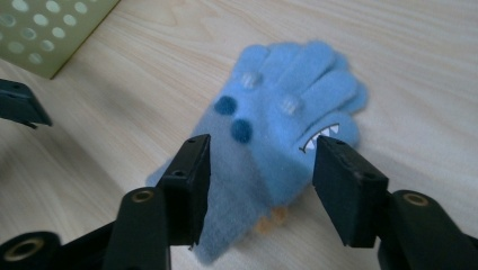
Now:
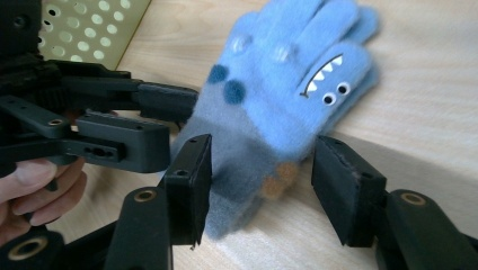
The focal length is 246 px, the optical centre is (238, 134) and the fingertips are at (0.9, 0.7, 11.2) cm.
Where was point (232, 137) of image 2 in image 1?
[233, 171]
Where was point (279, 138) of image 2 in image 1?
[277, 185]
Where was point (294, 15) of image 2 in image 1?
[305, 71]
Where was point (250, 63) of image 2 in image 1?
[259, 105]
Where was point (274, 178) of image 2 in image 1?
[267, 219]
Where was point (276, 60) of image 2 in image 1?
[284, 110]
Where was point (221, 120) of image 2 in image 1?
[223, 151]
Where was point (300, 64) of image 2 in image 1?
[303, 121]
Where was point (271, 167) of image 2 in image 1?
[267, 209]
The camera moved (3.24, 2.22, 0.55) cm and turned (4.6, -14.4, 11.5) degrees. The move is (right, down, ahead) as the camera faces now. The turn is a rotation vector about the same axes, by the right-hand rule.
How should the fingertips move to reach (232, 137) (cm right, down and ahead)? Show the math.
In image 1: (233, 171)
Lens distortion: small
Corrected for the turn = (233, 171) rotated by (-4.6, 14.4, -11.5) degrees = (306, 187)
Disparity in x = 306 - 232 = 74 px
Pixels from centre = 306 - 238 = 68 px
Depth = (focal length * move right - pixels from centre * move ahead) / disparity = (246 * 3.24 - 68 * 0.55) / 74 = (797.04 - 37.4) / 74 = 759.64 / 74 = 10.3 cm
Right of the camera = (x - centre x) * depth / focal length = (232 - 238) * 10.3 / 246 = -0.3 cm
Down from the camera = (y - centre y) * depth / focal length = (137 - 134) * 10.3 / 246 = 0.1 cm
Offset = (right, down, depth) - fingertips = (-0.3, 0.1, 10.3) - (0.9, 0.7, 11.2) = (-1.2, -0.6, -0.9) cm
Would the fingertips close on that exact spot? yes
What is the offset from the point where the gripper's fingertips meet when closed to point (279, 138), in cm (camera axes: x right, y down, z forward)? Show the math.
In image 1: (277, 185)
Lens distortion: small
Corrected for the turn = (277, 185) rotated by (-4.6, 14.4, -11.5) degrees = (359, 195)
Disparity in x = 359 - 279 = 80 px
Pixels from centre = 359 - 238 = 121 px
Depth = (focal length * move right - pixels from centre * move ahead) / disparity = (246 * 3.24 - 121 * 0.55) / 80 = (797.04 - 66.55) / 80 = 730.49 / 80 = 9.1 cm
Right of the camera = (x - centre x) * depth / focal length = (279 - 238) * 9.1 / 246 = 1.5 cm
Down from the camera = (y - centre y) * depth / focal length = (138 - 134) * 9.1 / 246 = 0.1 cm
Offset = (right, down, depth) - fingertips = (1.5, 0.1, 9.1) - (0.9, 0.7, 11.2) = (0.6, -0.6, -2.1) cm
Would the fingertips close on that exact spot? maybe
